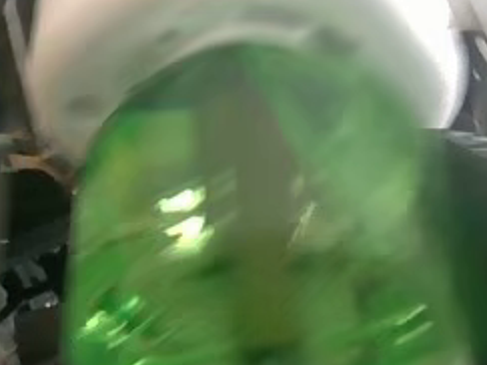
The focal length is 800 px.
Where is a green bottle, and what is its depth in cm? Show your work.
Position in the image: (259, 299)
Edge pixels: (73, 247), (445, 247)
Span in pixels = 445 - 73 = 372 px
Physical span ≈ 4.3 cm
Depth = focal length · physical span / span in pixels = 800 · 4.3 / 372 = 9.2 cm
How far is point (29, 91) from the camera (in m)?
0.110
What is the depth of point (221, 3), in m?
0.098
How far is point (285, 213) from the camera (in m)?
0.089
